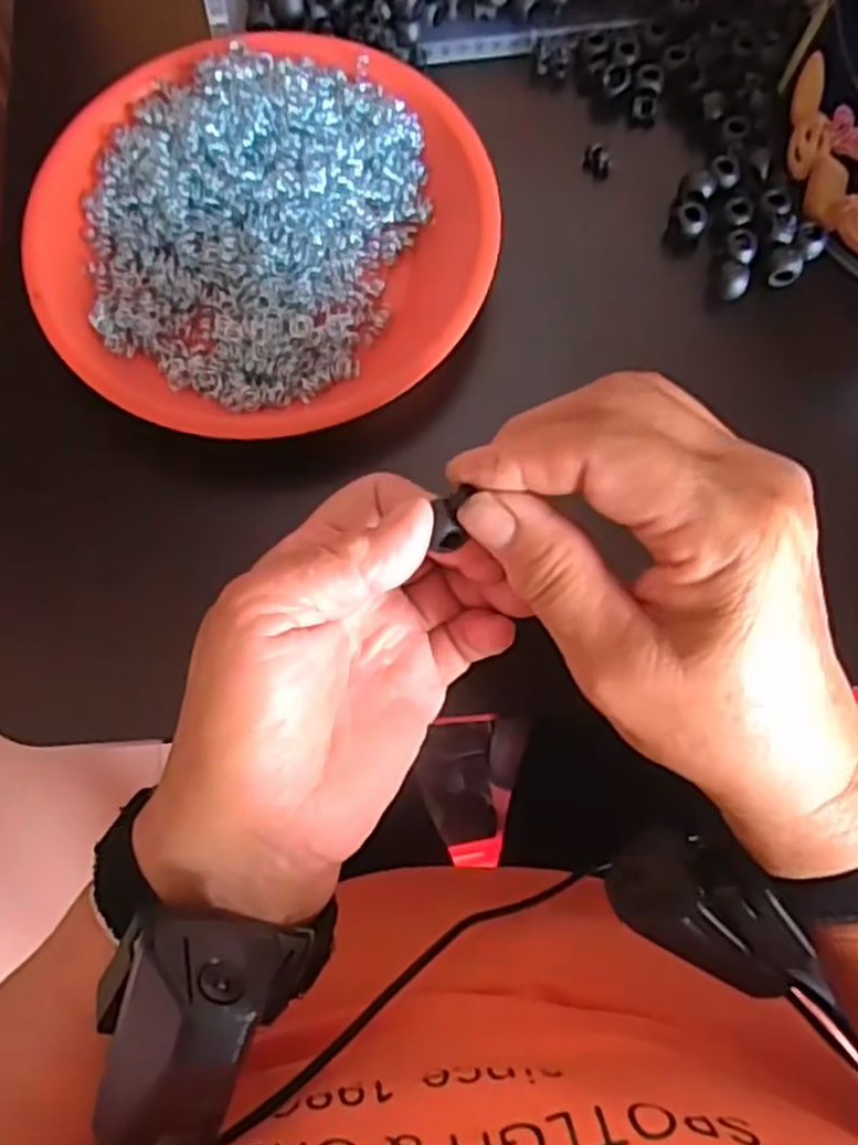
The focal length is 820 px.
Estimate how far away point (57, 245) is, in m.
0.331
